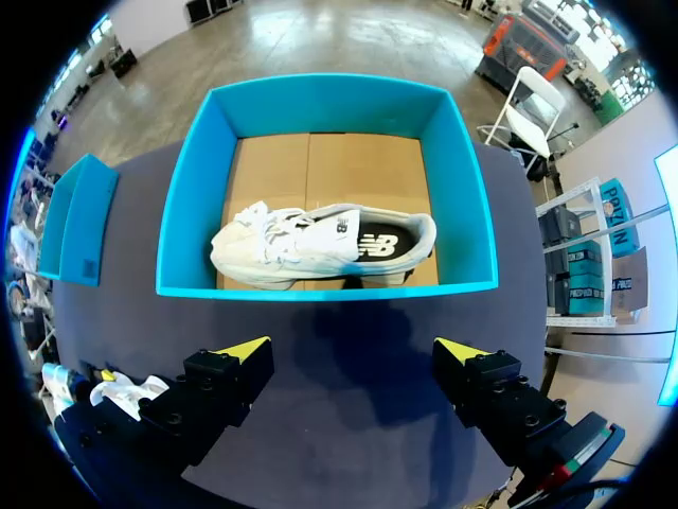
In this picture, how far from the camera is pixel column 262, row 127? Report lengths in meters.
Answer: 0.324 m
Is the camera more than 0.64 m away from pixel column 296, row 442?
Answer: No
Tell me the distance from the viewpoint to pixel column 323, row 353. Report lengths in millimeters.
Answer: 310 mm
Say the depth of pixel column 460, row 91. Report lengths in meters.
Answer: 1.509 m
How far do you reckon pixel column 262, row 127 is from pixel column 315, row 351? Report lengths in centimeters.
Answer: 38.8 cm
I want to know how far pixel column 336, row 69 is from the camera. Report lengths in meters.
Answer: 1.386 m
